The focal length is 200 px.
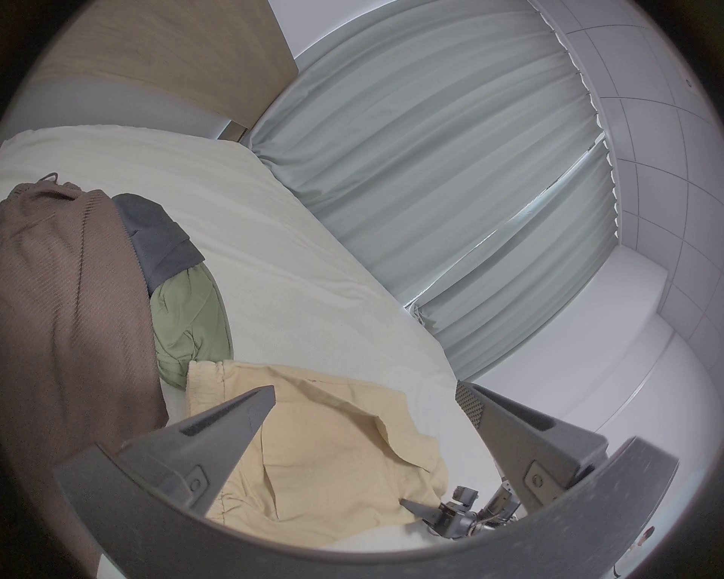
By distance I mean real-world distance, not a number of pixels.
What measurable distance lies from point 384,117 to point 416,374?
120.0cm

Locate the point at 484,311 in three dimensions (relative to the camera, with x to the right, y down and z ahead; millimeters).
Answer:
(1019, 187, 1460)

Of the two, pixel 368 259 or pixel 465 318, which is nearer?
pixel 368 259

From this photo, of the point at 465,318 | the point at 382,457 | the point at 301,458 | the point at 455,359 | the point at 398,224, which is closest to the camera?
the point at 301,458

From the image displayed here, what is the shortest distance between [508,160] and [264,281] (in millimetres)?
1453

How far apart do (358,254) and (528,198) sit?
1.245 m

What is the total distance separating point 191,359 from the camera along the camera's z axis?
0.146 m

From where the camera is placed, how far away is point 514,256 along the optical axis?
1.188m

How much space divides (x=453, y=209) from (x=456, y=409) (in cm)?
108.1

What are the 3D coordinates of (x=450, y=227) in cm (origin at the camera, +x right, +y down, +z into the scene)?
(54.0, -38.3, 110.6)

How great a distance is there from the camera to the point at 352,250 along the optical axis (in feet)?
3.837

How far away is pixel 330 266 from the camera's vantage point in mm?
710

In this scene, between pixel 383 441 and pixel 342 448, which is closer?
pixel 342 448

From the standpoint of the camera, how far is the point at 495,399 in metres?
0.063

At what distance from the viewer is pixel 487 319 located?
149.7 cm

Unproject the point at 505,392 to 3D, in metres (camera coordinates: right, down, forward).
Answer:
(1.434, 1.030, 1.541)

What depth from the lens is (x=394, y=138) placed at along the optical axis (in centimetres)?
84.6

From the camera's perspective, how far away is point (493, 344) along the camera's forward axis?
1.629 meters

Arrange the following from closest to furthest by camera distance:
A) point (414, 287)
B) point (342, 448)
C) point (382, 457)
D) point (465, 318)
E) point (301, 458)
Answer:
point (301, 458)
point (342, 448)
point (382, 457)
point (414, 287)
point (465, 318)

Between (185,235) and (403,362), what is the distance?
26.75 inches

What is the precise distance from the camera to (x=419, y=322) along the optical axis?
57.37 inches

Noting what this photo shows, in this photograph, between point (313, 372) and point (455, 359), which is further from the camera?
point (455, 359)

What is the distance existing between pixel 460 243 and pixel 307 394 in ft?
4.067
